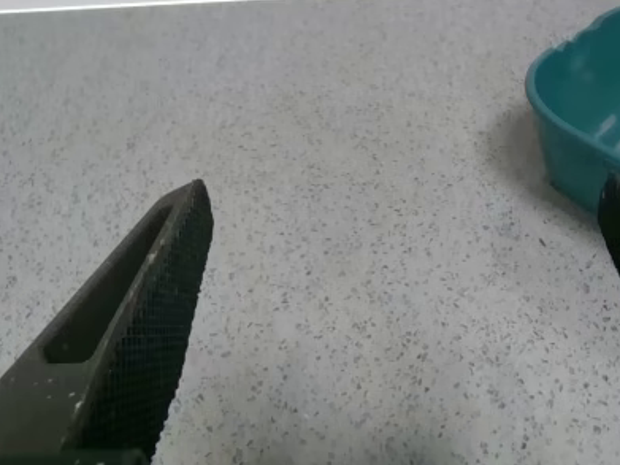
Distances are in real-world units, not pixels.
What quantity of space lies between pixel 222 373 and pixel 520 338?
164 mm

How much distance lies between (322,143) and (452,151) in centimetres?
10.3

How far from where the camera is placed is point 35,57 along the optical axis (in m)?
0.551

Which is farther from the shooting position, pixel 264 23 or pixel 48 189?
pixel 264 23

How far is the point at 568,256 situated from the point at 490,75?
0.218 meters

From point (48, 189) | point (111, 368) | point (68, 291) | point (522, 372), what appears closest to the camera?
point (111, 368)

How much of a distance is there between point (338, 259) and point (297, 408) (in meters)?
0.099

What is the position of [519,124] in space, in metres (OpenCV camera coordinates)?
(0.172, -0.089, 0.403)

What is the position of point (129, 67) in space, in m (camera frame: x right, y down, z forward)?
(-0.176, -0.163, 0.520)

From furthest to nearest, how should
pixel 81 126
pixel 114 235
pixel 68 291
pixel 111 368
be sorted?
pixel 81 126 → pixel 114 235 → pixel 68 291 → pixel 111 368

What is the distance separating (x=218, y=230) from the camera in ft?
1.166

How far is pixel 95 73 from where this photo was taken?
0.517 meters

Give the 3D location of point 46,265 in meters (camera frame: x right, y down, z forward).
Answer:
(-0.168, 0.021, 0.349)

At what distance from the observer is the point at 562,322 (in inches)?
10.99

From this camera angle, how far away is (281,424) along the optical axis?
26.0cm

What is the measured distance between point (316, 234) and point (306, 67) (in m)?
0.218

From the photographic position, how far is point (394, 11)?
55.9cm

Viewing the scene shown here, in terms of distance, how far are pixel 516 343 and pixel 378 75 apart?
0.958ft

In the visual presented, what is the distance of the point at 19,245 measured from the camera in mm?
364

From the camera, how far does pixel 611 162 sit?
0.266 meters

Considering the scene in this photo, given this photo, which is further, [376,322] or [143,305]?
[376,322]

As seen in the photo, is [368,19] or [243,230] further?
[368,19]

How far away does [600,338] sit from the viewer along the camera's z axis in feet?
0.884
